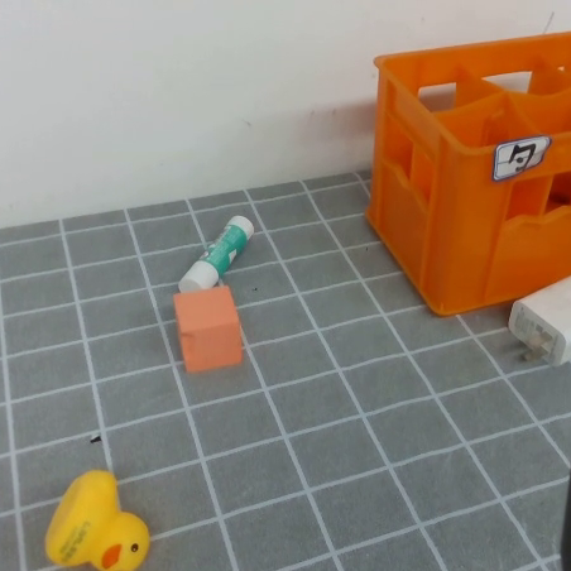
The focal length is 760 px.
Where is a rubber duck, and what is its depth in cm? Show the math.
Location: (91, 531)
Endpoints: (55, 512), (148, 531)
Size in pixels = √((148 − 55)² + (531 − 512)²) = 95 px
Actual size ≈ 4.5 cm
Distance from the camera = focal length × actual size ÷ size in pixels = 760 × 4.5 ÷ 95 = 36.0 cm
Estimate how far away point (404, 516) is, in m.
0.414
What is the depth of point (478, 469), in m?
0.440
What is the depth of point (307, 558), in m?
0.393
